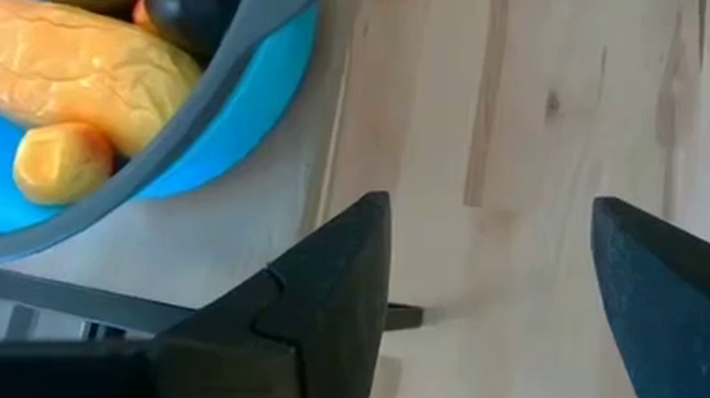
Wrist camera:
**Give a pixel on any fruit, and its distance along the optical axis in centimetres.**
(65, 72), 21.1cm

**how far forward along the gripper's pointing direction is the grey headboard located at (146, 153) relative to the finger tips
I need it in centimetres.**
I can't tell, because I don't see any grey headboard.

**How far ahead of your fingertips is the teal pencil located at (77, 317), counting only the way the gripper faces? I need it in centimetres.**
This photo doesn't show any teal pencil.

